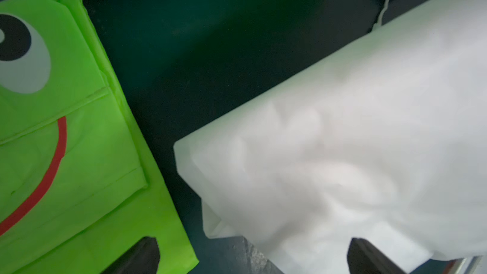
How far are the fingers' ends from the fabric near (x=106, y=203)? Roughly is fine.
0.11 metres
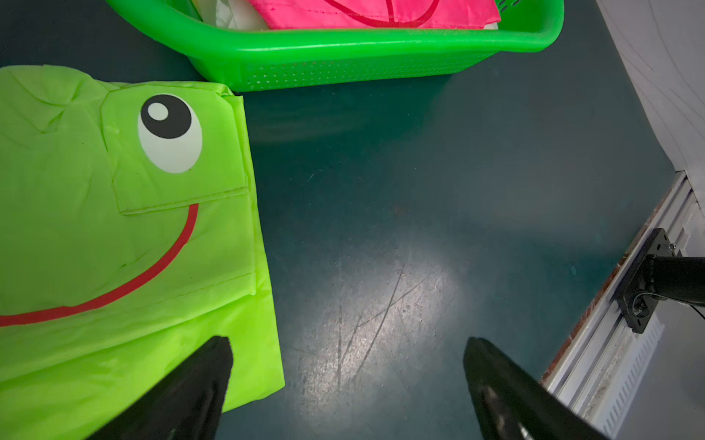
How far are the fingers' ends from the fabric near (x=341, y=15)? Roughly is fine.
0.20 metres
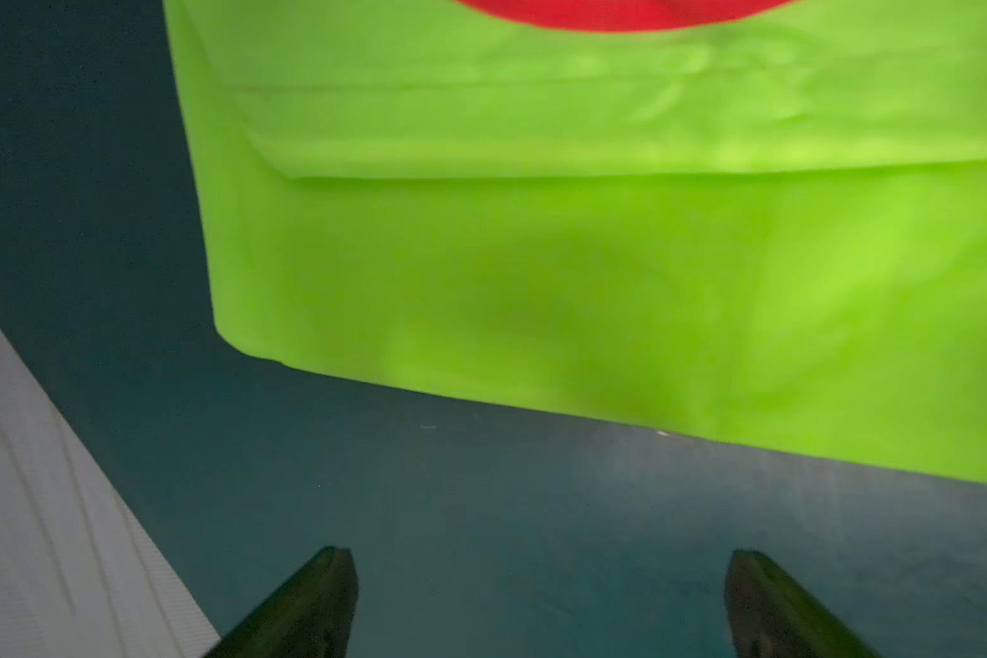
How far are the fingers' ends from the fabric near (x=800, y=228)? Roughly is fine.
0.09 metres
